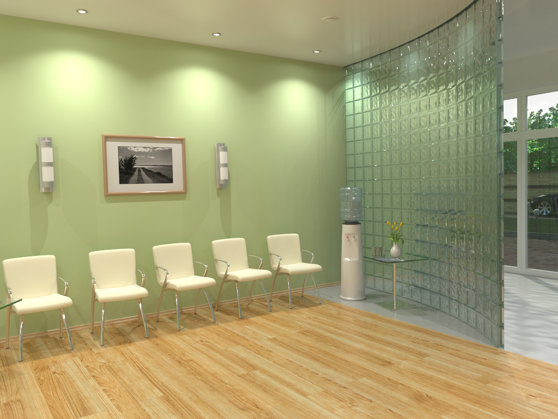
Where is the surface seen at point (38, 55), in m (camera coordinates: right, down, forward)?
(-2.53, -1.62, 5.09)

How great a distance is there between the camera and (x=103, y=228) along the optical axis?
18.1 feet

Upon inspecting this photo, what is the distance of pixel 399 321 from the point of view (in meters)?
5.41

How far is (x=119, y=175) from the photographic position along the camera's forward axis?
5.59 metres

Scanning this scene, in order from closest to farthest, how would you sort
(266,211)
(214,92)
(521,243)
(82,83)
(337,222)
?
(82,83)
(214,92)
(266,211)
(337,222)
(521,243)

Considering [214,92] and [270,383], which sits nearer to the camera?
[270,383]

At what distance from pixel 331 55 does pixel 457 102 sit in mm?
2136

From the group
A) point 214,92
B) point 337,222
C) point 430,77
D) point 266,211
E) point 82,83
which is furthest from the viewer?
point 337,222

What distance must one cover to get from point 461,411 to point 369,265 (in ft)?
13.0

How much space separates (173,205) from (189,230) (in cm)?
37

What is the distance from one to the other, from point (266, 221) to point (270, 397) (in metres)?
3.41

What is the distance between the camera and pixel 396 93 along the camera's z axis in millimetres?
6486

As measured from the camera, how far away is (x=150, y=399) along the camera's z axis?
3561mm

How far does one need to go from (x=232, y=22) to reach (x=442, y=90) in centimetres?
252

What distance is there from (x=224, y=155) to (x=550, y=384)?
13.9 ft

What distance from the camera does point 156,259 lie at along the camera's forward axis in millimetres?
5629

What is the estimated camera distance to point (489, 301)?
4667mm

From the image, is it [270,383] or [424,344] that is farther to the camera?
[424,344]

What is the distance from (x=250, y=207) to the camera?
658 centimetres

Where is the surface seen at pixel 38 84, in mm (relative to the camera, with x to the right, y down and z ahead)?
(-2535, -1315, 5103)

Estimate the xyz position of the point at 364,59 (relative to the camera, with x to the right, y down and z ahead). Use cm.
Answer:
(124, -217, 700)

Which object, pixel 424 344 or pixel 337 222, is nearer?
pixel 424 344

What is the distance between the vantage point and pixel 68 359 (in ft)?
14.6
